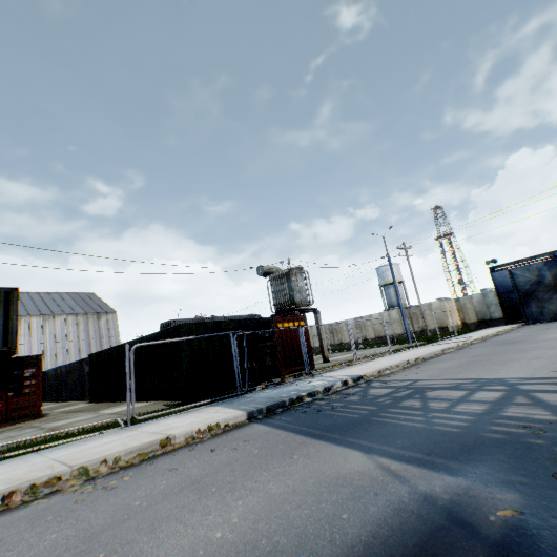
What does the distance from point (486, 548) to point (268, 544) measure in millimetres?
1663

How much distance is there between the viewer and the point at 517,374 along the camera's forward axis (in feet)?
28.3

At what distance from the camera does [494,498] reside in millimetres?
3094

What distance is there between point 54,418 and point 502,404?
17124 mm

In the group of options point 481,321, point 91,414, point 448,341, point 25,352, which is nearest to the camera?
point 91,414

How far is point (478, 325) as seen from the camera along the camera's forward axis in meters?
36.2

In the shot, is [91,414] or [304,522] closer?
[304,522]

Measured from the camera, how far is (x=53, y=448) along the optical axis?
8013mm

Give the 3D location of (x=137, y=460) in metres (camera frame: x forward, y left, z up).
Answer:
(6.42, 2.64, -3.39)

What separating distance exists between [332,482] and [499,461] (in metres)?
1.85

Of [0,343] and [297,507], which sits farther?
[0,343]

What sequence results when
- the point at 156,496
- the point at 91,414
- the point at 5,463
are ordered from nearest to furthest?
1. the point at 156,496
2. the point at 5,463
3. the point at 91,414

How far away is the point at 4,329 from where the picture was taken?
14.8 meters

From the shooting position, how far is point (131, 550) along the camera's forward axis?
3.25m

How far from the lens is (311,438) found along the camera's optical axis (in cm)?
596

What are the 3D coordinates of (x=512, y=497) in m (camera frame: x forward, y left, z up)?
(3.06, -2.05, -1.92)

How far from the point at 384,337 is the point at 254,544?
130 feet

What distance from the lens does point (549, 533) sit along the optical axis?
8.26 feet

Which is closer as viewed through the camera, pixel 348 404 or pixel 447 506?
pixel 447 506

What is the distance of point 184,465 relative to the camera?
5665 millimetres

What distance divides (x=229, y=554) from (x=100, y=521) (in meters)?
2.03

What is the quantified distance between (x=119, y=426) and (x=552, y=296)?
3776cm

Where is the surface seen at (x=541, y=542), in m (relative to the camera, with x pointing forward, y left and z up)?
(2.43, -1.82, -1.83)
